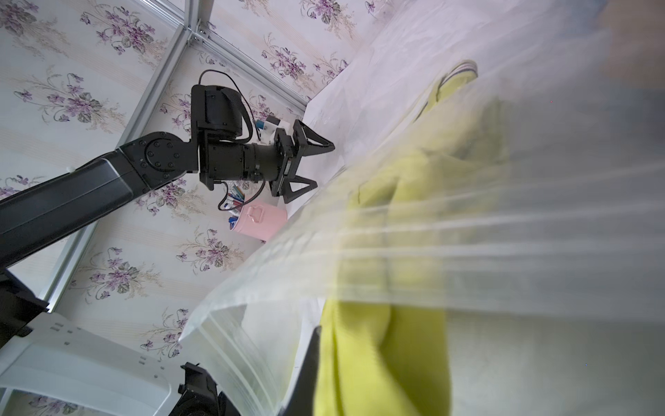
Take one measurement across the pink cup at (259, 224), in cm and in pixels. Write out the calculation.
Actual span ≈ 8.3 cm
Edges: (255, 237), (267, 204)
Span in pixels = sqrt((267 - 255)^2 + (237 - 204)^2) = 35 px
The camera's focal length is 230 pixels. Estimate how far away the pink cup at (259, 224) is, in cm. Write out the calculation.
Distance = focal length * actual span / span in pixels = 230 * 8.3 / 35 = 54.5 cm
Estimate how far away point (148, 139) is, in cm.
29.0
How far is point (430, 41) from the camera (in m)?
0.370
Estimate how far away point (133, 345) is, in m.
0.570
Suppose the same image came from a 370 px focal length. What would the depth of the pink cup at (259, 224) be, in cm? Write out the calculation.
Distance = focal length * actual span / span in pixels = 370 * 8.3 / 35 = 87.7 cm
